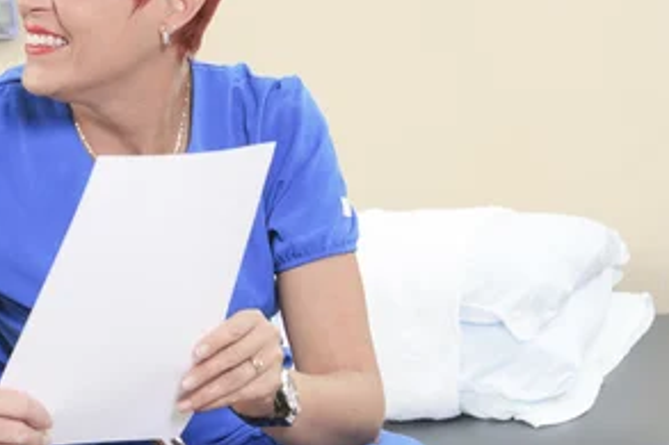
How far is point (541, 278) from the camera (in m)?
2.77
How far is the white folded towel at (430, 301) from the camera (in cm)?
272.9
